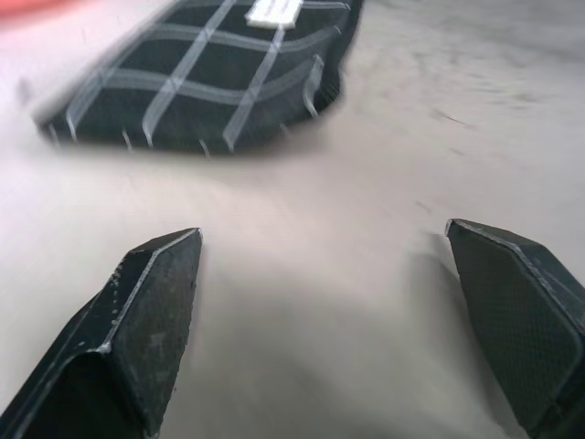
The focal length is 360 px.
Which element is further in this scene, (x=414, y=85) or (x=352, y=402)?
(x=414, y=85)

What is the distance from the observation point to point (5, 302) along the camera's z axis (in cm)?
9.4

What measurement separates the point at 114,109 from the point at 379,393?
129 millimetres

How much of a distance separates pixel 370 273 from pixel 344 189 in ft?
0.10

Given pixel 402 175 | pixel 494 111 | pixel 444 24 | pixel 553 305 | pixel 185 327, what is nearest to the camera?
pixel 553 305

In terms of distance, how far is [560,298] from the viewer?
61mm

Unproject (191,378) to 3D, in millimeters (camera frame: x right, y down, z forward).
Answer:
(-22, 35, 79)

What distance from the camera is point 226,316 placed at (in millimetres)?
90

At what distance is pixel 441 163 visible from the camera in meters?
0.12

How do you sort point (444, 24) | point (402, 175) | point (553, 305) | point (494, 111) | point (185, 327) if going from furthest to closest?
point (444, 24)
point (494, 111)
point (402, 175)
point (185, 327)
point (553, 305)

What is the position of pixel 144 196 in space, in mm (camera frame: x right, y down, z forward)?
(-49, -8, 119)

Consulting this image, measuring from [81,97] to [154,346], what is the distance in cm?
11.5

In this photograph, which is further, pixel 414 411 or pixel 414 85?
pixel 414 85

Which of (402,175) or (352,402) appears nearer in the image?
(352,402)

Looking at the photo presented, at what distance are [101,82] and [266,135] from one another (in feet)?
0.25

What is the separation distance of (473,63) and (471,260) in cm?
12.3

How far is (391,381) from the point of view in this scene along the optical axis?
0.08 metres

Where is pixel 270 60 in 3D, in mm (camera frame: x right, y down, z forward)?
(-10, -66, 150)

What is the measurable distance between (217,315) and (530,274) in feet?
0.23

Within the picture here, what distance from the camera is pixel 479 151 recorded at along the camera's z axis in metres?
0.13

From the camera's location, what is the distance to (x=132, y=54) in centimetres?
15.8

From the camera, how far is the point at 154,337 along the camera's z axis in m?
0.07

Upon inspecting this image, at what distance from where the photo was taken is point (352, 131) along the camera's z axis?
13.8cm
